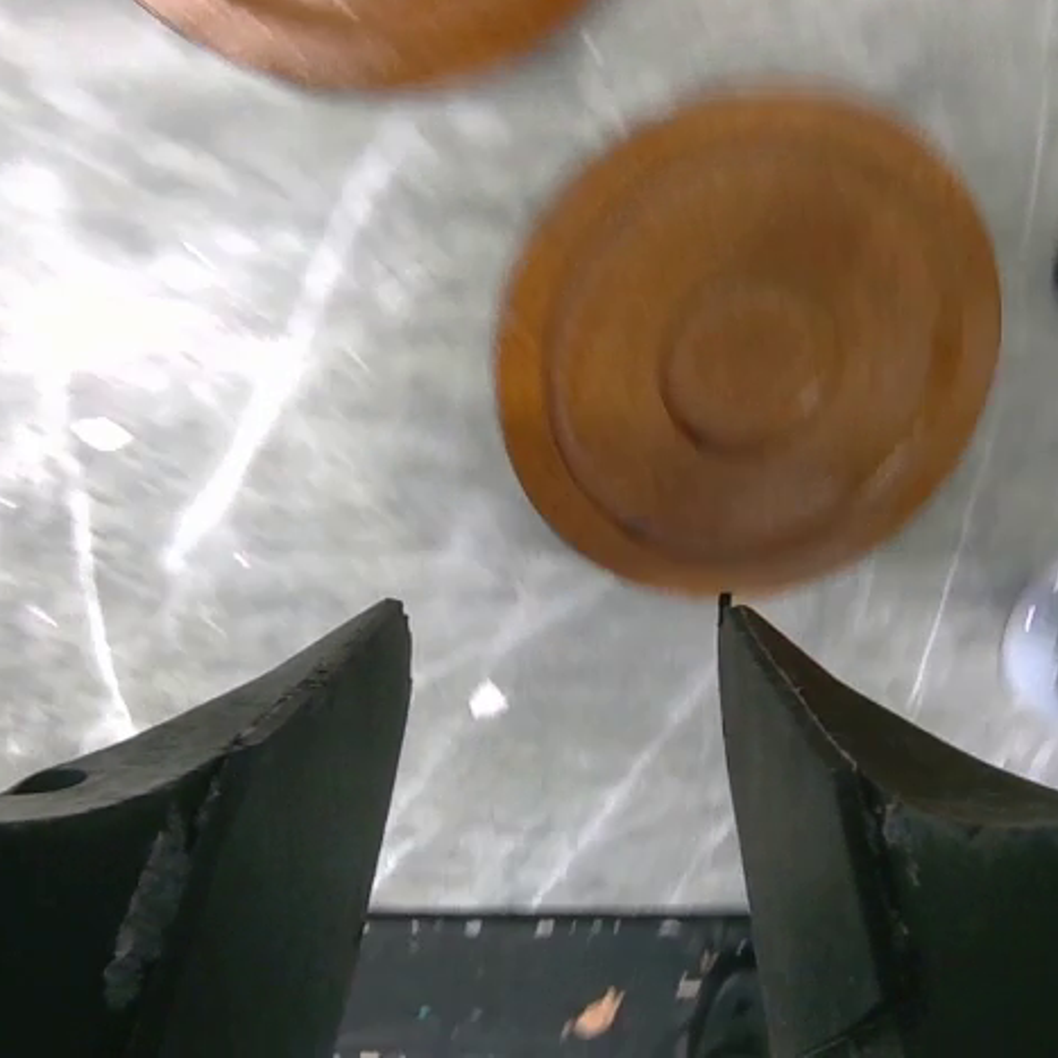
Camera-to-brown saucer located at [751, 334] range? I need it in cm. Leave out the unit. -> 18.7
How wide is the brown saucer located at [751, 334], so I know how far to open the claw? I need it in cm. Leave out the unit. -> 11.0
